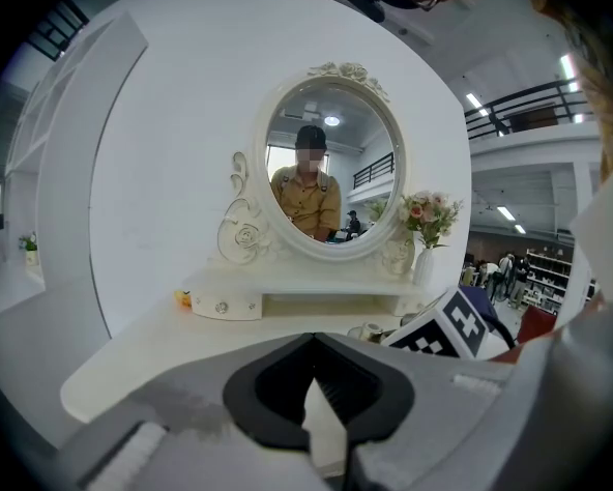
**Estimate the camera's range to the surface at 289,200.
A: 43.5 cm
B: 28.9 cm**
A

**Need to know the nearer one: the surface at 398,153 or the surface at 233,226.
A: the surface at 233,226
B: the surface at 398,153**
A

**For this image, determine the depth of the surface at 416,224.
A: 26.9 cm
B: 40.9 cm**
B

